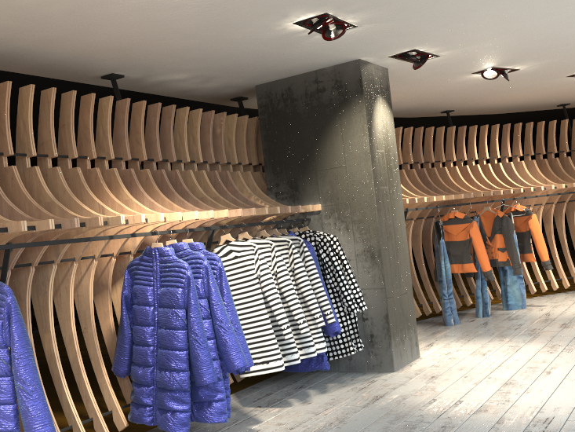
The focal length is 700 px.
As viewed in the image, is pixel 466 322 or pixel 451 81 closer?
pixel 451 81

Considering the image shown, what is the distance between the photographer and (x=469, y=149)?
392 inches

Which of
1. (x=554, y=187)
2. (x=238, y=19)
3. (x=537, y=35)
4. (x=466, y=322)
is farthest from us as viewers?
(x=554, y=187)

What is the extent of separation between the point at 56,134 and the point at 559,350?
639cm

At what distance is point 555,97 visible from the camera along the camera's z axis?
9912 mm

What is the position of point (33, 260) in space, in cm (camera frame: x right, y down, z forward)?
(-163, 28, 439)

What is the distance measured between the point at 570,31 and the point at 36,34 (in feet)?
14.5

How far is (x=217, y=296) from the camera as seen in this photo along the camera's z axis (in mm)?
4575

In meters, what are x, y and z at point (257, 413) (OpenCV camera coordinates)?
(-0.23, 1.49, 5.20)

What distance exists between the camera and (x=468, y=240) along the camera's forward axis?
28.1 ft

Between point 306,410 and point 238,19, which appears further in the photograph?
point 306,410

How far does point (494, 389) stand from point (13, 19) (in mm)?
4163

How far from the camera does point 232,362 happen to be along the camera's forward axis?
14.8ft

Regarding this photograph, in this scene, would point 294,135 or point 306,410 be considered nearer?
point 306,410

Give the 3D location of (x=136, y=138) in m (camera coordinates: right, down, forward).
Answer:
(-1.22, -0.62, 5.60)

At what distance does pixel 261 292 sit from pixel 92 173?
5.05ft

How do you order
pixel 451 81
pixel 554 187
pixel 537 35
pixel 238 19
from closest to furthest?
pixel 238 19
pixel 537 35
pixel 451 81
pixel 554 187

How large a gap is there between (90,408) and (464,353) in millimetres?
3616

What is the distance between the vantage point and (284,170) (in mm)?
6642

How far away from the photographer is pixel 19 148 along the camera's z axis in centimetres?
469

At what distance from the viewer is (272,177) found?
6715 millimetres

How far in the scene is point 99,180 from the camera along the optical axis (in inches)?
200

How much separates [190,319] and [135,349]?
0.51 meters
